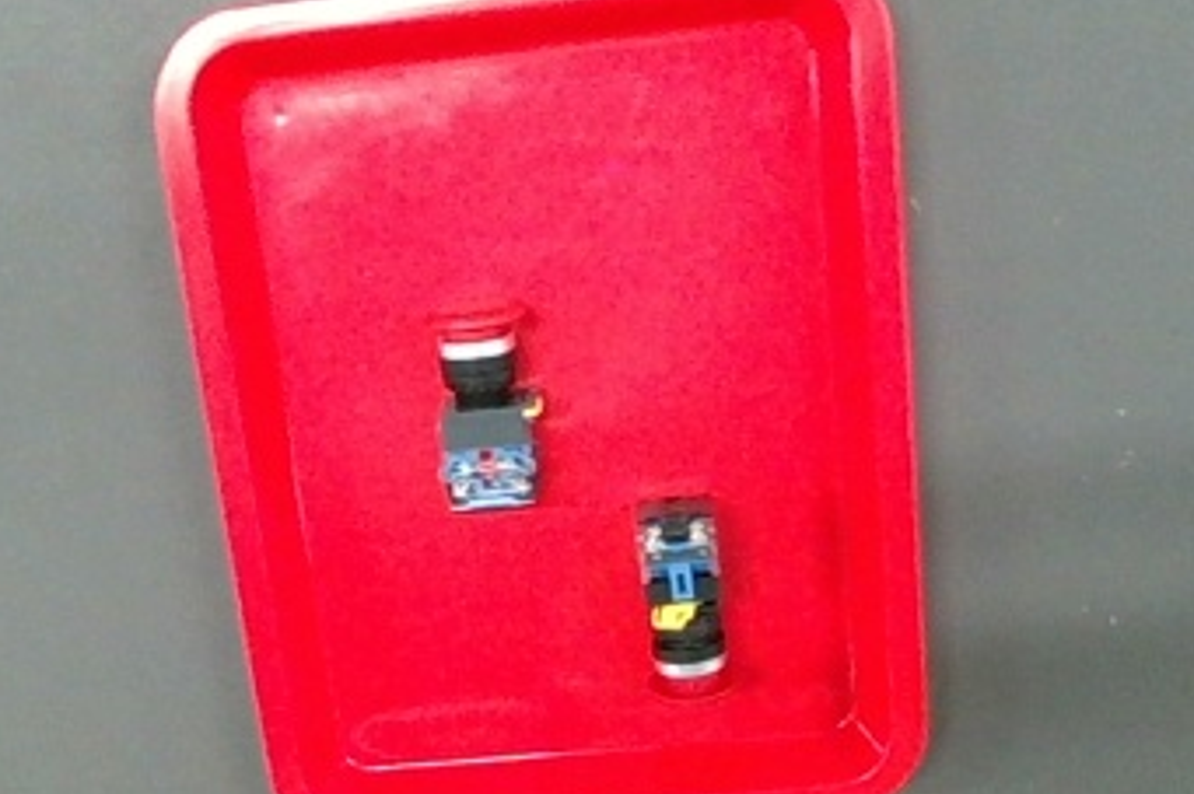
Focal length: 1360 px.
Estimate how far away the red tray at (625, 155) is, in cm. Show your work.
True size ≈ 26.6 cm
Opposite edges: (214, 449), (909, 364)
Size in pixels = sqrt((909 - 214)^2 + (449 - 364)^2) = 700 px
Depth = focal length * true size / size in pixels = 1360 * 26.6 / 700 = 51.7 cm
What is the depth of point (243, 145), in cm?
51.3
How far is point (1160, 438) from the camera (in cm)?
52.6
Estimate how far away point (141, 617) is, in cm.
56.0
